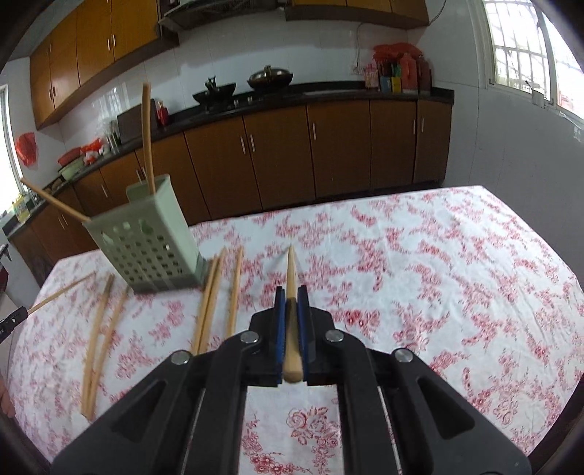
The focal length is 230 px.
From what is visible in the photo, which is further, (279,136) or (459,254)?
(279,136)

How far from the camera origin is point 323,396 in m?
0.16

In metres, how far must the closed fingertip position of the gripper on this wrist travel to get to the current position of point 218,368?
0.07

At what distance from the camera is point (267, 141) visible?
1251 mm

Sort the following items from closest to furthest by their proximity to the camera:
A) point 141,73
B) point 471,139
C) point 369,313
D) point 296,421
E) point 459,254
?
point 296,421, point 369,313, point 459,254, point 471,139, point 141,73

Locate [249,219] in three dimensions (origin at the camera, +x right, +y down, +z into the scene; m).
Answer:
(-0.073, -0.033, 0.393)

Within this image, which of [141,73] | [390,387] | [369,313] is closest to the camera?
[390,387]

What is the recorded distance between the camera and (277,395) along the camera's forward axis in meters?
0.16

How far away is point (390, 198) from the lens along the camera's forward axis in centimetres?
40.2

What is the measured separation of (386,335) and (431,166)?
5.741ft

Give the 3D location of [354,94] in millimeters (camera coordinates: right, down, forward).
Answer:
(395, -893, 1142)

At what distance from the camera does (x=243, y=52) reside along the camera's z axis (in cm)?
127.3

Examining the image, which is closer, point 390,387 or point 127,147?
point 390,387

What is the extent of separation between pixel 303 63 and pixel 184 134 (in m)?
1.09

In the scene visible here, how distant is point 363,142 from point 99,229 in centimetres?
145.8

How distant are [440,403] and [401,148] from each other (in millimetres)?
1650

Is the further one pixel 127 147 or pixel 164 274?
pixel 127 147

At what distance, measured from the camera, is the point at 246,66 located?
4.435ft

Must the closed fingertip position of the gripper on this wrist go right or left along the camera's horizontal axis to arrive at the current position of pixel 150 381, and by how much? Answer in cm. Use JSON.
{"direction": "left", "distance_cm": 4.7}

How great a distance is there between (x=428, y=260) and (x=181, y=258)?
0.32m

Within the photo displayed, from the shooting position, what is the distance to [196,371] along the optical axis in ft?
0.21

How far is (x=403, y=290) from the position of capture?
0.24m

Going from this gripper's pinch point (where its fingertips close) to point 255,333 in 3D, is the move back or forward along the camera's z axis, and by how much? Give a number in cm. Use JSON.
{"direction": "back", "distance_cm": 4.9}

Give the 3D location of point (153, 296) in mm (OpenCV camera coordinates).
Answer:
(-199, 84, 273)

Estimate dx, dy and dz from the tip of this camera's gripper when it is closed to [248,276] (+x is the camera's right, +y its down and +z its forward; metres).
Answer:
(-0.058, 0.013, 0.159)

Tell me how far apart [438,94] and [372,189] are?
3.389ft

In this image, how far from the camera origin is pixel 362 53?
4.401ft
